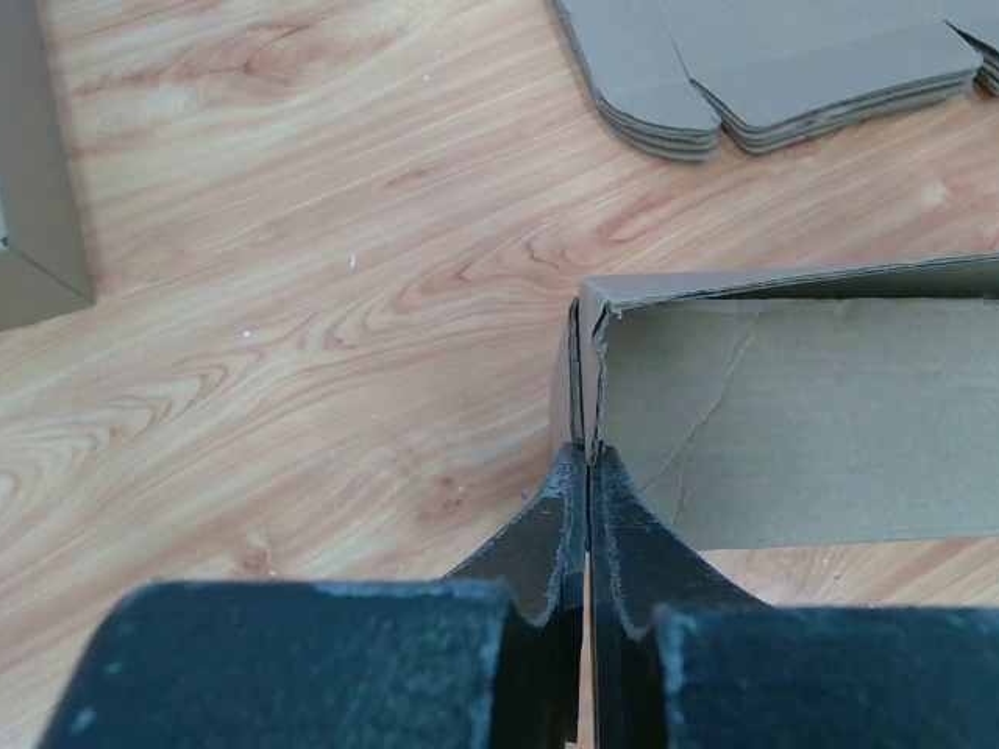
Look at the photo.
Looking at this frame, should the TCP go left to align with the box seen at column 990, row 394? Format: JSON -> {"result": false}
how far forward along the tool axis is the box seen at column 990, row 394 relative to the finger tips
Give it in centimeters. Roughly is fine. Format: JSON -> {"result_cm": 2}
